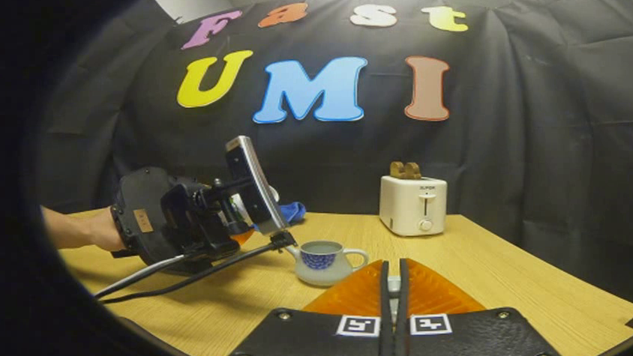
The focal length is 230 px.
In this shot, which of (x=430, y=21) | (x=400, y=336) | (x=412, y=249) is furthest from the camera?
(x=430, y=21)

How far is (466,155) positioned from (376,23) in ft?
2.171

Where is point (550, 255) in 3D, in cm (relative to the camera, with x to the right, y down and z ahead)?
(68.9, 27.8, 35.2)

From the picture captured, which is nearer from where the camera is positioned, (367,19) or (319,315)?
(319,315)

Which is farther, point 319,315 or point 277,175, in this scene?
point 277,175

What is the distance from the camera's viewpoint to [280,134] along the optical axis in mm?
748

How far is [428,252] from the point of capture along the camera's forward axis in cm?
39.1

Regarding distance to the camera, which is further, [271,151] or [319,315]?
[271,151]

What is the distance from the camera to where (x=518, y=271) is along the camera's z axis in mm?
235

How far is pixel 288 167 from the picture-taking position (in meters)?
0.753

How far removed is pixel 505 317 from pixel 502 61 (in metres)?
0.954

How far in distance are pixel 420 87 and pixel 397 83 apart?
0.258ft

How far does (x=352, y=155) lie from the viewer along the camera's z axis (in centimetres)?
70.3

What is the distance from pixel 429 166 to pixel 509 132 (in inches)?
12.65

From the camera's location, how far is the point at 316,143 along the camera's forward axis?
724mm

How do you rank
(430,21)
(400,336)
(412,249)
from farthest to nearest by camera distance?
1. (430,21)
2. (412,249)
3. (400,336)

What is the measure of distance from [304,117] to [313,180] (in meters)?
0.235

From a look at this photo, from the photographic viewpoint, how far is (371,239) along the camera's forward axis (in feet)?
1.622

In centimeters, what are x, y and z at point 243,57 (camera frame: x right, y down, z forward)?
(-35.8, -56.8, 77.6)

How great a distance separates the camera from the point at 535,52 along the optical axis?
1.201ft

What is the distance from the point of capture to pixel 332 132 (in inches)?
27.91

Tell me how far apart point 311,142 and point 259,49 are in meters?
0.531

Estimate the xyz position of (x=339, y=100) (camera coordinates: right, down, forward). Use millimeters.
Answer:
(61, -284, 692)
